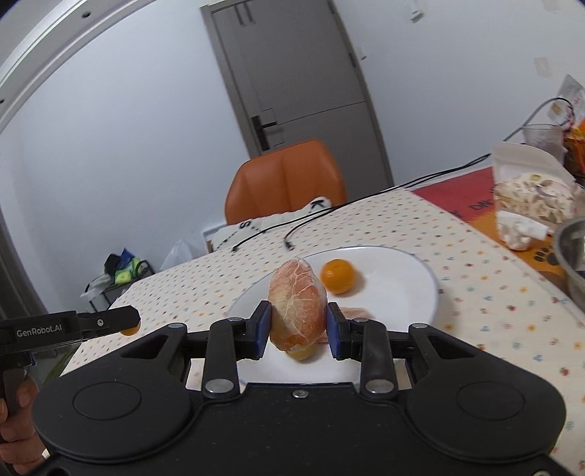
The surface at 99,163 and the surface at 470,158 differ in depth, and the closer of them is the surface at 470,158.
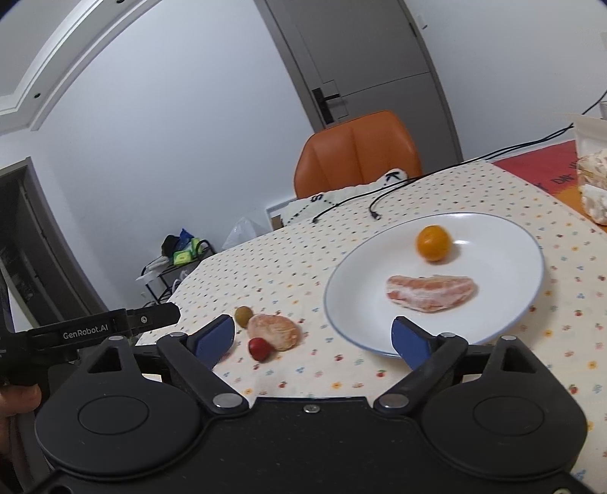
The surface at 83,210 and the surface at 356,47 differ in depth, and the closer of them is the surface at 356,47.
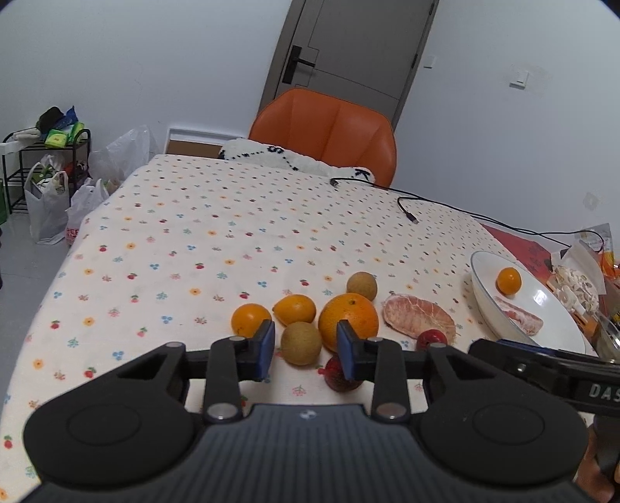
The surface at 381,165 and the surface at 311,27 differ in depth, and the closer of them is the surface at 381,165.
